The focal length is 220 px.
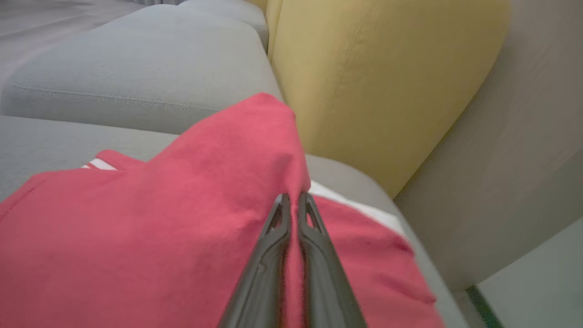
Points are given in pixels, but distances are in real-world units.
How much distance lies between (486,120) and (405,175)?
0.599 ft

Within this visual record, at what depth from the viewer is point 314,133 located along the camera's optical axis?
0.472 metres

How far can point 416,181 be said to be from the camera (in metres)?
0.560

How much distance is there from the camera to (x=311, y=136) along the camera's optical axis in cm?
47.9

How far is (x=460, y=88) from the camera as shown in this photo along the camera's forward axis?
0.392 metres

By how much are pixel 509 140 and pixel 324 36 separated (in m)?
0.384

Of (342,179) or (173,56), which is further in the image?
(173,56)

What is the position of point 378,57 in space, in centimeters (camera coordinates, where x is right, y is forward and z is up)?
(13.6, 35.1, 19.7)

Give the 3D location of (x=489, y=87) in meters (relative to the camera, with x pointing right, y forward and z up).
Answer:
(0.368, 0.404, 0.176)

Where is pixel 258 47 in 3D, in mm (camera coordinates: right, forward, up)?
(-126, 824, 498)

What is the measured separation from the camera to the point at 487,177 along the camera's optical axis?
16.09 inches

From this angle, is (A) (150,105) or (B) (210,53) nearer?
(A) (150,105)

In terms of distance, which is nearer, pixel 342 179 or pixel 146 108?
pixel 342 179

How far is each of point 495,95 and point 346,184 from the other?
13.70 inches

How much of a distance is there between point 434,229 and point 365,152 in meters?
0.248

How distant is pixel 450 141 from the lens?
478 mm

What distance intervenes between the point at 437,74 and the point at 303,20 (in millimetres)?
445

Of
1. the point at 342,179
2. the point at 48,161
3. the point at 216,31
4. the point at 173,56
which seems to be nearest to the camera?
the point at 48,161

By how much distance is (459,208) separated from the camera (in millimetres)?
460

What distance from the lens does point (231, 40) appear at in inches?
30.66

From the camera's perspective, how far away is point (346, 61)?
371mm

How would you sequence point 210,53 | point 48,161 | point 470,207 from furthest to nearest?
1. point 210,53
2. point 470,207
3. point 48,161

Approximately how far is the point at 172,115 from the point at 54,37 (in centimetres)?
190.6
